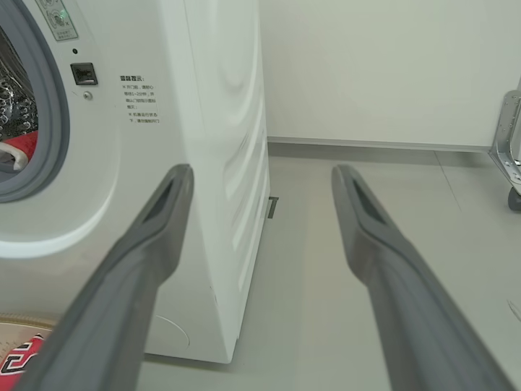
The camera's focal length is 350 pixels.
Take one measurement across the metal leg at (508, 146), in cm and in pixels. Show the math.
Real size ≈ 25.7 cm
Opposite edges: (502, 104), (519, 210)
Apparent size = sqrt((519 - 502)^2 + (210 - 104)^2) = 107 px
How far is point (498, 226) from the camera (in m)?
0.76
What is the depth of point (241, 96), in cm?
54.4
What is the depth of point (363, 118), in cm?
91.4
